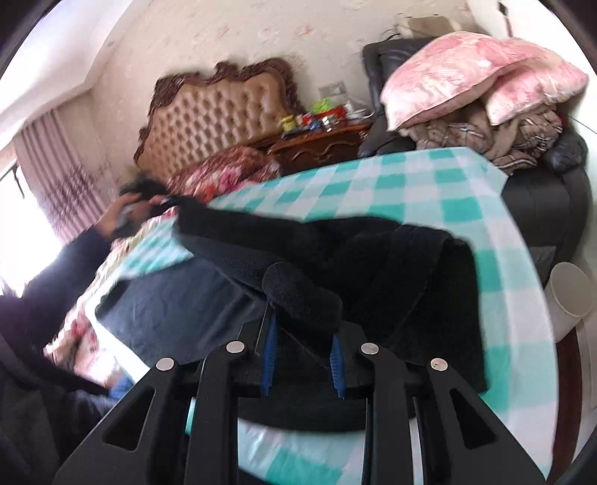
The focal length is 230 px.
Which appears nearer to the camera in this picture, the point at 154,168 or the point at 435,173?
the point at 435,173

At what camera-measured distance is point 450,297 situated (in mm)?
165

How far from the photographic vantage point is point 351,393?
0.213 feet

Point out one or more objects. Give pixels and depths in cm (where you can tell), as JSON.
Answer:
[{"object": "tufted headboard", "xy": [216, 112], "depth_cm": 149.5}, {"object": "checked table", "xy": [429, 187], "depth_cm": 32.7}, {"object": "white cup", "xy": [567, 295]}, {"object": "pants", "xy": [299, 295]}, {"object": "floral bedspread", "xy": [224, 172], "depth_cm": 124.4}, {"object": "black armchair", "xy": [541, 194]}]

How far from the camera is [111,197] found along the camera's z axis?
2173mm

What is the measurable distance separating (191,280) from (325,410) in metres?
0.327

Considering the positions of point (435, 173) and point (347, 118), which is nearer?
point (435, 173)

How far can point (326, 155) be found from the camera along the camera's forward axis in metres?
1.126

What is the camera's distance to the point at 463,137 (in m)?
0.491

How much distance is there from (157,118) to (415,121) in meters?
2.222

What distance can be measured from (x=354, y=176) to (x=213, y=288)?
35.0 cm

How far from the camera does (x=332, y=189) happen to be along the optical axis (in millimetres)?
451

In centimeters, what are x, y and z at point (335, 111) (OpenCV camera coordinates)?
(20.1, -77.8, 114.9)

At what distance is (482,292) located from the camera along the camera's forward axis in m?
0.162

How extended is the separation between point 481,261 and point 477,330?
0.279ft

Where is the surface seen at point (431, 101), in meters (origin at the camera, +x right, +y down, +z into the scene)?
(0.361, -0.400, 0.460)

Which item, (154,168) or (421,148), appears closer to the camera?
(421,148)

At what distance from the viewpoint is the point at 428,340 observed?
14.9 cm
